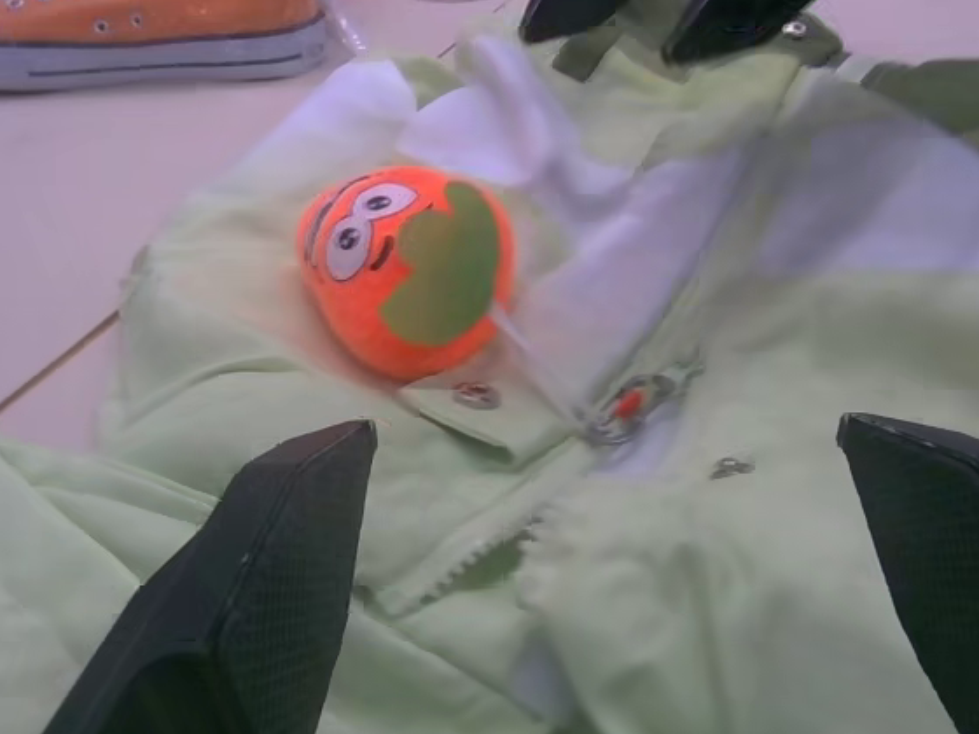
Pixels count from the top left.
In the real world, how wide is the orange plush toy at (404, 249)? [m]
0.061 meters.

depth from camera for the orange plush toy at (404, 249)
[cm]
18.9 centimeters.

